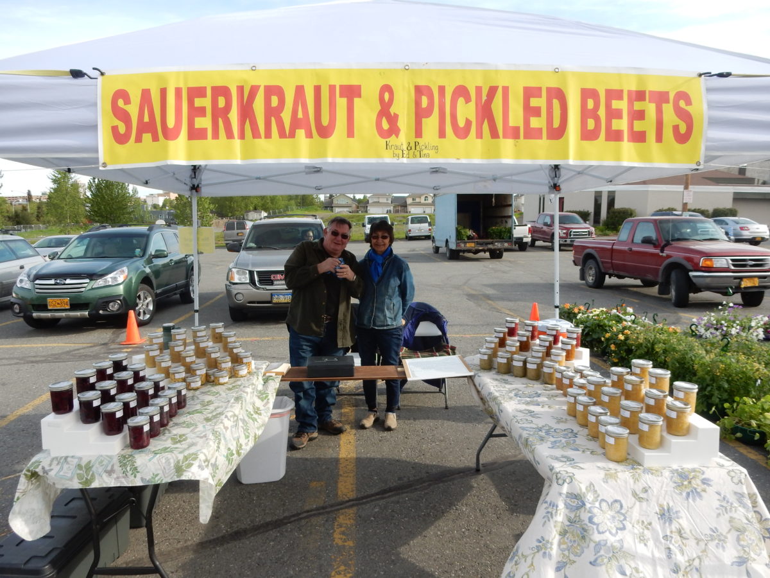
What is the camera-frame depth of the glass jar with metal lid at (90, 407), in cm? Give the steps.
Opposite edges: (89, 390), (89, 424)
Actual size parallel to the image plane: about 15.7 cm
Size in the image = 424 - 390 = 34 px
Focal length: about 510 px
Distance = focal length * actual size / size in the image = 510 * 15.7 / 34 = 235.5 cm
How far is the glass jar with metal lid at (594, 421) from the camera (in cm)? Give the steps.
Opposite edges: (603, 406), (589, 436)
Actual size parallel to the image plane: about 15.7 cm
Size in the image = sqrt((603 - 589)^2 + (436 - 406)^2) = 33 px
Distance = focal length * actual size / size in the image = 510 * 15.7 / 33 = 242.6 cm
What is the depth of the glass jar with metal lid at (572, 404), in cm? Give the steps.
Opposite edges: (579, 388), (567, 414)
Actual size parallel to the image plane: about 15.6 cm
Size in the image = sqrt((579 - 567)^2 + (414 - 388)^2) = 29 px
Distance = focal length * actual size / size in the image = 510 * 15.6 / 29 = 274.3 cm
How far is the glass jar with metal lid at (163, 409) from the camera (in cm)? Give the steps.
Opposite edges: (154, 397), (168, 425)
Actual size parallel to the image plane: about 15.6 cm
Size in the image = sqrt((168 - 154)^2 + (425 - 397)^2) = 31 px
Distance = focal length * actual size / size in the image = 510 * 15.6 / 31 = 256.6 cm
